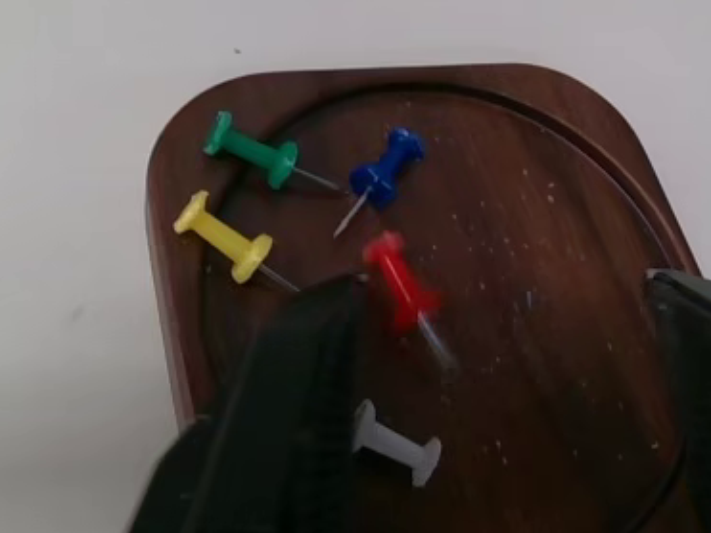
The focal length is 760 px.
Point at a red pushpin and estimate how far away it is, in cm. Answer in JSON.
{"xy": [416, 305], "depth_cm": 12.9}
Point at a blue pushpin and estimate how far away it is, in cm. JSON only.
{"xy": [374, 181], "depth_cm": 13.5}
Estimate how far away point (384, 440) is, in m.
0.114
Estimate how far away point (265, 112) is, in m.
0.135
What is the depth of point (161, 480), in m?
0.065
